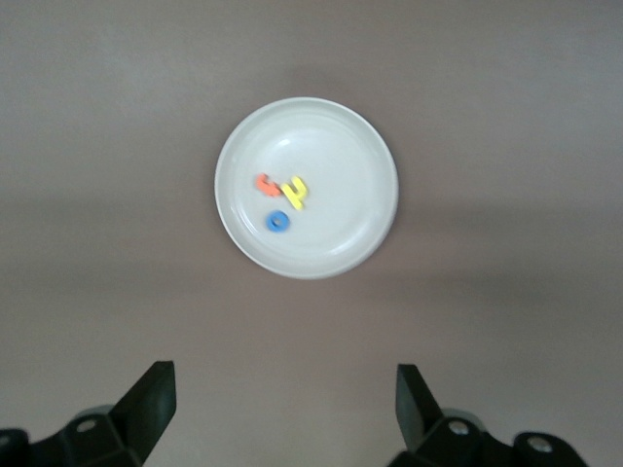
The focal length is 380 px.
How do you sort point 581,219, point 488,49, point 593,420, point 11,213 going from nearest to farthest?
point 488,49, point 581,219, point 11,213, point 593,420

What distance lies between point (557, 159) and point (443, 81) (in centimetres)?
15.4

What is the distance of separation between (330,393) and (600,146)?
0.434 m

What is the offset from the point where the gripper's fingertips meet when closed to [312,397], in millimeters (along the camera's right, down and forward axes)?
(9, 160, 343)

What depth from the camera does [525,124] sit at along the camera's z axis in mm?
403

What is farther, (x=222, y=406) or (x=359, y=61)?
(x=222, y=406)

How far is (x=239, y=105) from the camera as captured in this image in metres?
0.414

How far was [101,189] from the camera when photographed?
44.7 cm

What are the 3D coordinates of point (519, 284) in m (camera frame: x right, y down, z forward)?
(0.247, 0.060, 0.450)

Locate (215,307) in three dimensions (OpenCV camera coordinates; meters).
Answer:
(-0.126, 0.093, 0.481)

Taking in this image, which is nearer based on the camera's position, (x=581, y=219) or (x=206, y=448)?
(x=581, y=219)

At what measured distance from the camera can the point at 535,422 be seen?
49.7cm

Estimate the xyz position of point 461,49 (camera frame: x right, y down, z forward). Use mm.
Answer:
(154, -193, 388)

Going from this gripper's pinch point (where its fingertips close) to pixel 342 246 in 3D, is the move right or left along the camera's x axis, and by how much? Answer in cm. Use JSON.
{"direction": "right", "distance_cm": 4.4}

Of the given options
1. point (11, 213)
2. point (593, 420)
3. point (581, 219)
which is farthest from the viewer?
point (593, 420)

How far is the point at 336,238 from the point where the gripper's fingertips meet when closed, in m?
0.287

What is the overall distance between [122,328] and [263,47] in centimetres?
39.3

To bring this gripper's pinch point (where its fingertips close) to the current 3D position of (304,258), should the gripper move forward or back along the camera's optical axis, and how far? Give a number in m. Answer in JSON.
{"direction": "forward", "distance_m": 0.283}

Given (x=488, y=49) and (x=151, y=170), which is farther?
(x=151, y=170)

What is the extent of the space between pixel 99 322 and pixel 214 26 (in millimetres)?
394

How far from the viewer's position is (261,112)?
391 mm

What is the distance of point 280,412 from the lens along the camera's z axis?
0.515 meters

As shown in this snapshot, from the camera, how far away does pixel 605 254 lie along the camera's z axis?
43.5 centimetres

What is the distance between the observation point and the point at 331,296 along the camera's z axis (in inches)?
18.41

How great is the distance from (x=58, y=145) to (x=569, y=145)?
1.895 ft

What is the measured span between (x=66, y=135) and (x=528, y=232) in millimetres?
546

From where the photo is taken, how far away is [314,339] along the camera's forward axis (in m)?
0.484
